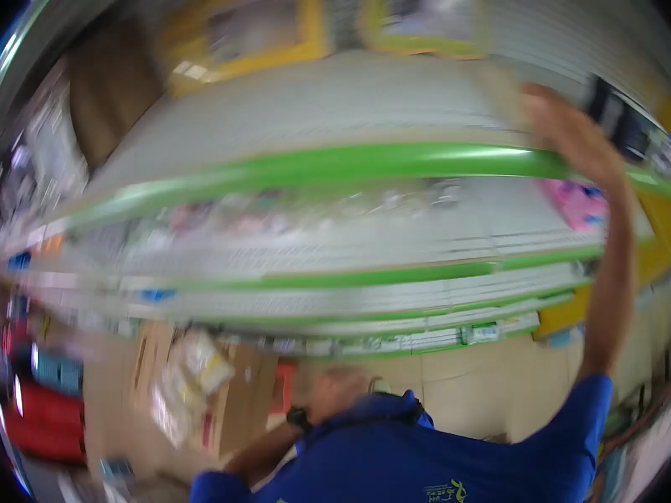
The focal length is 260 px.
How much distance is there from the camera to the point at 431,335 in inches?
53.80

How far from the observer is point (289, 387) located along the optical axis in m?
1.371

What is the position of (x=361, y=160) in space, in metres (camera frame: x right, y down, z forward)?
(0.044, -0.159, 0.431)

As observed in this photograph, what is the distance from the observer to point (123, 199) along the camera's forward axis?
446 mm

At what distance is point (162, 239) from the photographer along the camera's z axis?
547 mm

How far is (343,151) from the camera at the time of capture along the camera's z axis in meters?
0.423

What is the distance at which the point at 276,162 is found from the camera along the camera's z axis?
437mm

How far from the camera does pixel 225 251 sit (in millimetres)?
514

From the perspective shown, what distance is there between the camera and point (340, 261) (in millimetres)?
488

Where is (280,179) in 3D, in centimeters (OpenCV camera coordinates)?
(-10.0, -13.0, 45.1)

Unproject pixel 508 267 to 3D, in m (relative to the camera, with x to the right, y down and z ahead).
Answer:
(0.353, 0.033, 0.442)

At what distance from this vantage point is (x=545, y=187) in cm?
45.8
